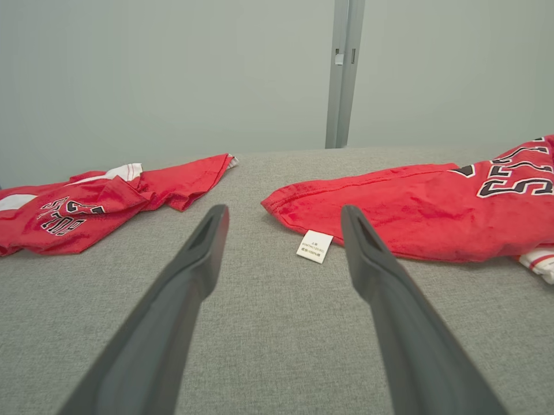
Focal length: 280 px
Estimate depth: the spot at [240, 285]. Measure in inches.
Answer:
about 9.5 in
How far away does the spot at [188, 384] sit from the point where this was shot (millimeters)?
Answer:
about 185 mm
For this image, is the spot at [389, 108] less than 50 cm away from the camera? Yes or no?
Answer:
no
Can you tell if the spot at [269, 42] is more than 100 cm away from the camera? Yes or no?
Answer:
no
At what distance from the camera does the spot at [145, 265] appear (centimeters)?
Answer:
about 26.2 cm
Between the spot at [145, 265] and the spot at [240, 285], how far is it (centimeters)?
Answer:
about 9.5 cm
